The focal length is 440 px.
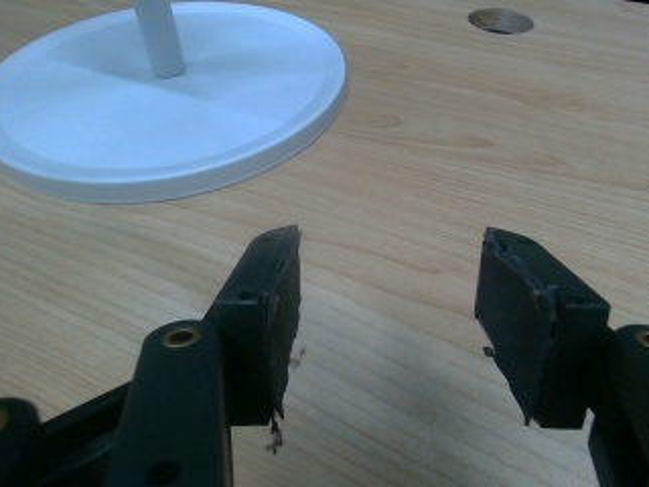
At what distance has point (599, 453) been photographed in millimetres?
68

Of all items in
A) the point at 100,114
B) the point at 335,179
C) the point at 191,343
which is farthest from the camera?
the point at 100,114

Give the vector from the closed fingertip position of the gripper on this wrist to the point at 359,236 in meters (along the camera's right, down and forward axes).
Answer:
(0.001, -0.009, 0.076)

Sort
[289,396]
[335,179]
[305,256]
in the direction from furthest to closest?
[335,179], [305,256], [289,396]

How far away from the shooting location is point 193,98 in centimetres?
24.7

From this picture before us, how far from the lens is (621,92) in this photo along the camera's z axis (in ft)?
0.853

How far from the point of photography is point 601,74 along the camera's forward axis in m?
0.275

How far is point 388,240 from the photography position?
0.185m

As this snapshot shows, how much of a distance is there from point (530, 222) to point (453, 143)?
63 mm

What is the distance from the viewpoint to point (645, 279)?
167 mm

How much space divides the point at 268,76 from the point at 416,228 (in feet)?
0.450

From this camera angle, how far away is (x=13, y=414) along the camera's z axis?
0.057m

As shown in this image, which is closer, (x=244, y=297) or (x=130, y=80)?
(x=244, y=297)

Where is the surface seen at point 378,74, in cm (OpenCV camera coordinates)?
(3.5, -10.8, 28.0)

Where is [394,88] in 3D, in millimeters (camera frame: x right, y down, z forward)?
(43, -95, 268)

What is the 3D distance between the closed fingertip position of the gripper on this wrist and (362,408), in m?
0.053

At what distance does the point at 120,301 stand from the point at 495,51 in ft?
0.919

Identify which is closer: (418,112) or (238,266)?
(238,266)

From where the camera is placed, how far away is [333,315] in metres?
0.162

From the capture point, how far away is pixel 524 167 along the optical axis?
8.46 inches

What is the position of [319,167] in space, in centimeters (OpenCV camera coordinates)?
(-0.2, -3.7, 21.8)

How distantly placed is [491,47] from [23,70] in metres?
0.301

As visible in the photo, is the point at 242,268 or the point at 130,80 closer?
the point at 242,268

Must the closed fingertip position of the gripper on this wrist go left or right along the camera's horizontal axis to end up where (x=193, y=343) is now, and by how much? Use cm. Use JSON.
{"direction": "left", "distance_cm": 3.4}

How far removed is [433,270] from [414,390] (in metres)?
0.051

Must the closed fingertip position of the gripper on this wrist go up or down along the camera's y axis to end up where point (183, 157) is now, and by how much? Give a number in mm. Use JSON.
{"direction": "up", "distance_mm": 47}

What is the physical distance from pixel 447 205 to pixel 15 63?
271 millimetres
